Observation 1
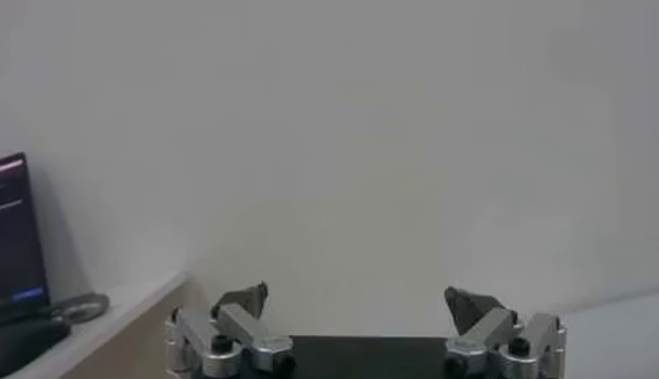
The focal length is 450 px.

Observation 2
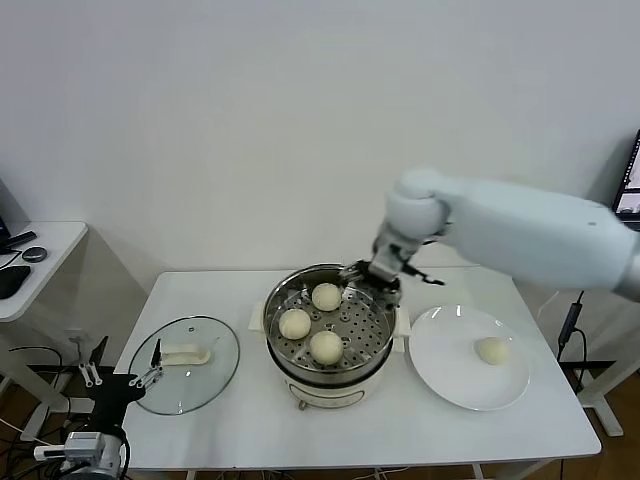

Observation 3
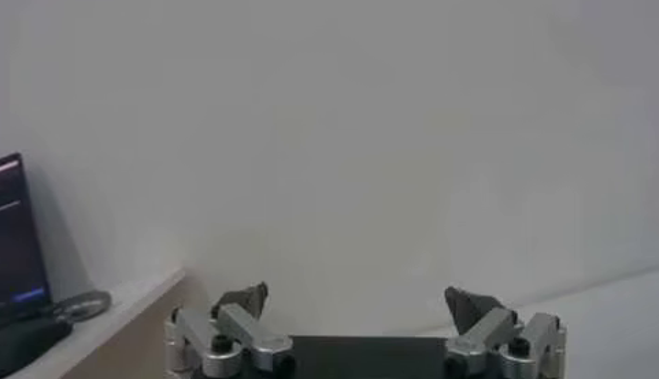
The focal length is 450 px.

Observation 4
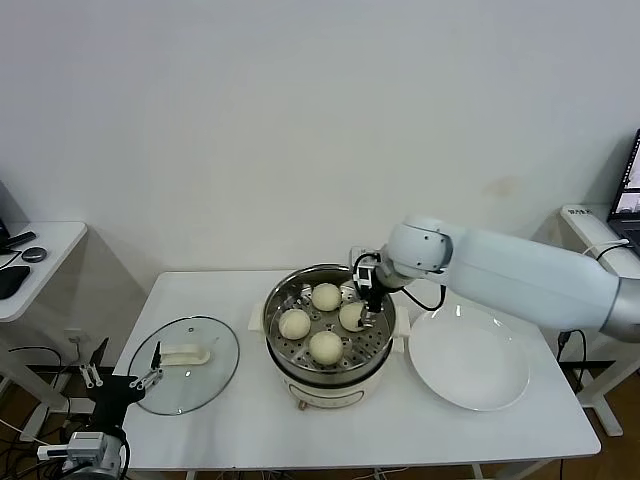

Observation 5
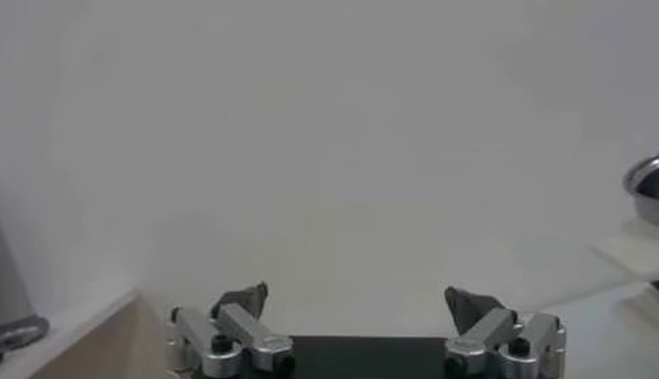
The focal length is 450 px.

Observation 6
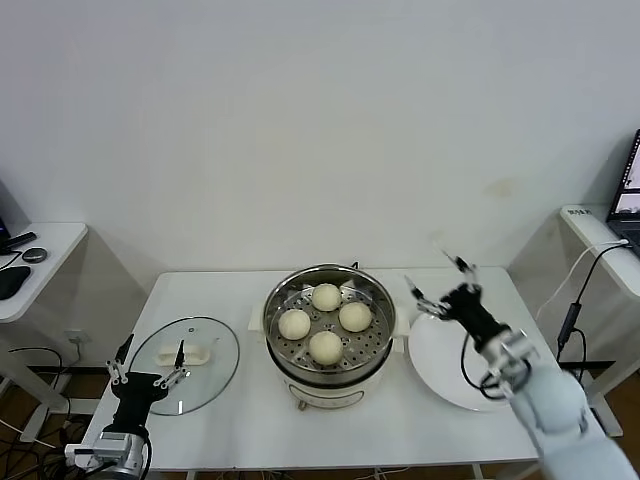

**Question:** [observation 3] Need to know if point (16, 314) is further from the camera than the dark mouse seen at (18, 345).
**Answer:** yes

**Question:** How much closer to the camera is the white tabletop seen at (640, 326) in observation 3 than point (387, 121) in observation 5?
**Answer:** 12.1 centimetres

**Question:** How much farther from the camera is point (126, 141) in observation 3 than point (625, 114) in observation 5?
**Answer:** 9.5 centimetres

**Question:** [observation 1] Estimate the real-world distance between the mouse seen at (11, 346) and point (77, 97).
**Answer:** 37.9 centimetres

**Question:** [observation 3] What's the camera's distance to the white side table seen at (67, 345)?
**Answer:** 49.5 centimetres

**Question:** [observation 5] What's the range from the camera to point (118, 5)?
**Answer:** 63.0 centimetres

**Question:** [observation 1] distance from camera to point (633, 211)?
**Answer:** 59.0 centimetres

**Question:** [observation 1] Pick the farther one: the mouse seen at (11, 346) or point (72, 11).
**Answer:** point (72, 11)

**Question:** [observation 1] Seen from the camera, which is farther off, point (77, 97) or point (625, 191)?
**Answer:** point (77, 97)

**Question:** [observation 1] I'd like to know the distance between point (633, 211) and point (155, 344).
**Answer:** 74.1 centimetres

